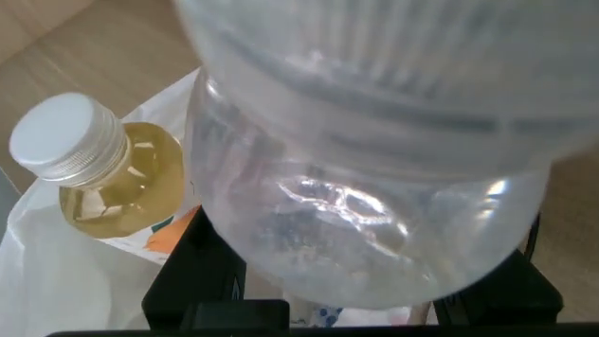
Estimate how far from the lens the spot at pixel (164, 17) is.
It's 46.4 centimeters away.
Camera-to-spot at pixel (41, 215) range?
20.6 centimeters or so.
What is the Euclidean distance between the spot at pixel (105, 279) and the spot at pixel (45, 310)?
3.6 centimeters
